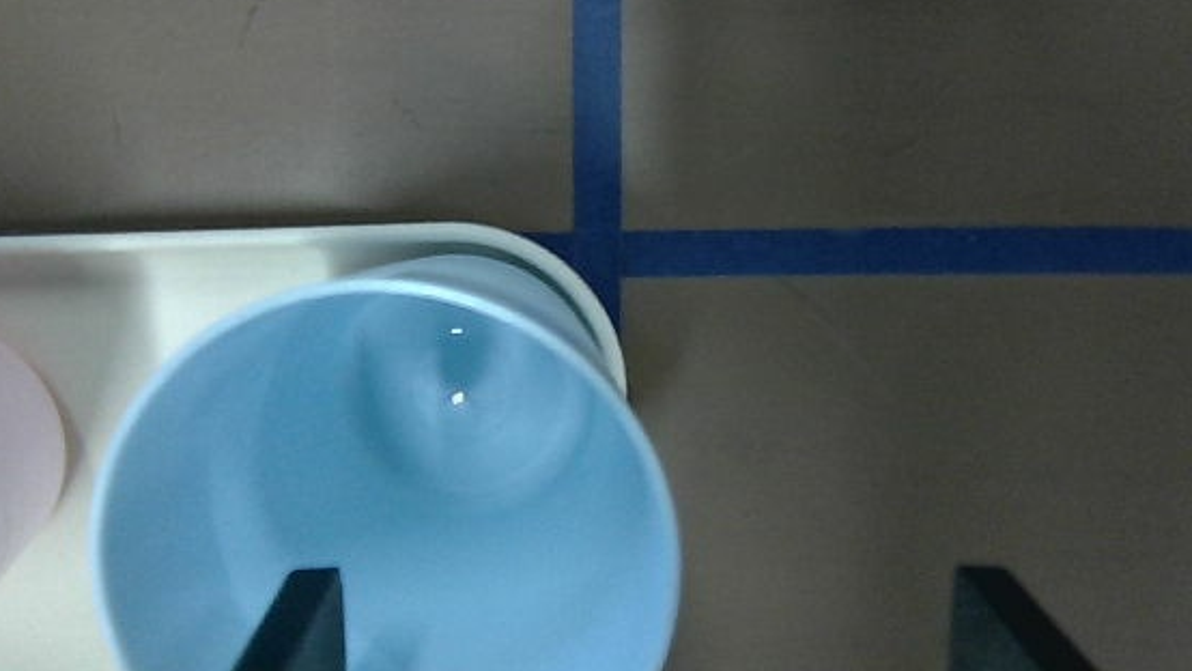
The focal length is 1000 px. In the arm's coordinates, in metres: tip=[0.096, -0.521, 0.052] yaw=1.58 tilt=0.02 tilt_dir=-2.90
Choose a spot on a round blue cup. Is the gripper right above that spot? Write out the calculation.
Round blue cup: at (418, 429)
Going straight down, the gripper lands at: (657, 587)
Error right in the image: about -0.048 m
Error up in the image: about 0.011 m
Image right, in the arm's axes = (cos(yaw), sin(yaw)) = (cos(1.58), sin(1.58)) = (-0.009, 1.000)
Image up, in the arm's axes = (-sin(yaw), cos(yaw)) = (-1.000, -0.009)
Move = error right * image right + error up * image up = -0.048 * (-0.009, 1.000) + 0.011 * (-1.000, -0.009) = (-0.011, -0.048) m
Target = tip + move = (0.096, -0.521) + (-0.011, -0.048) = (0.085, -0.569) m
Distance to move = sqrt((-0.011)^2 + (-0.048)^2) = 0.049 m
Lined up (within 0.02 m)? 0.049 >= 0.02, so no
